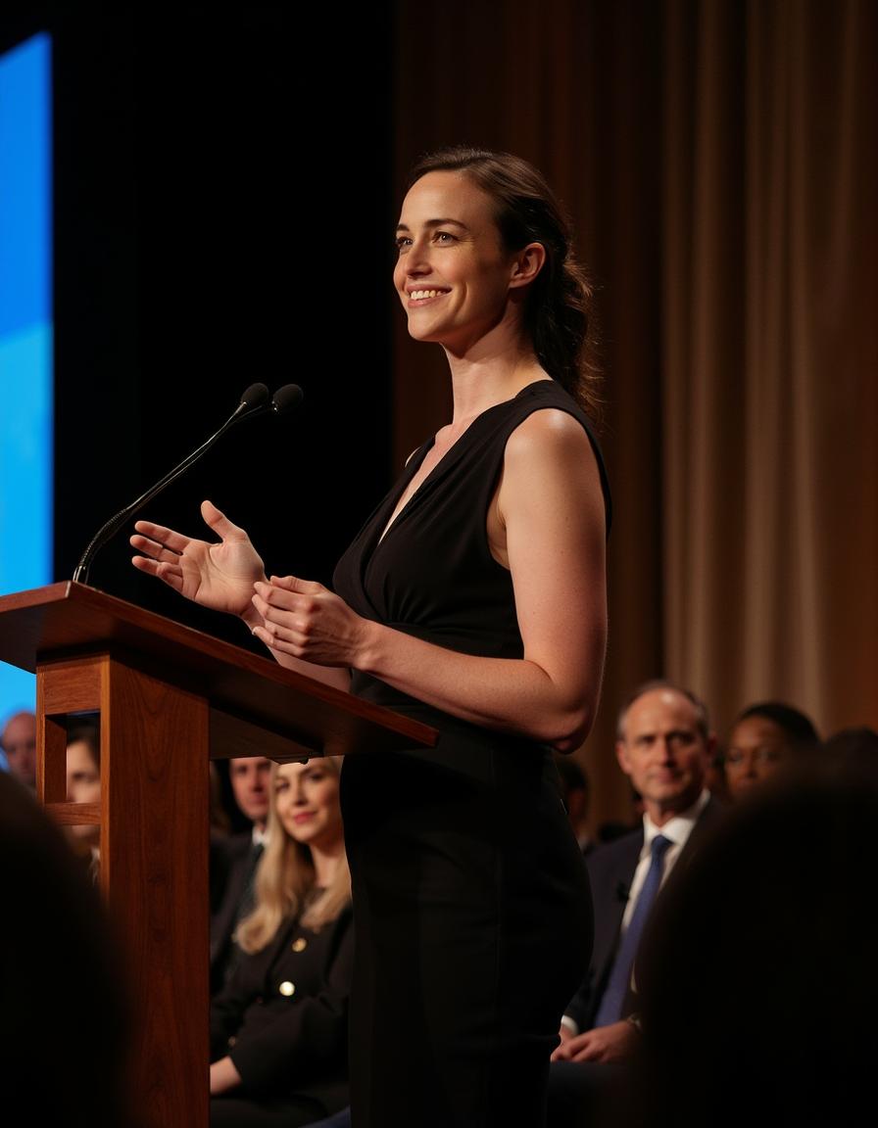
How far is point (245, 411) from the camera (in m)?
3.820
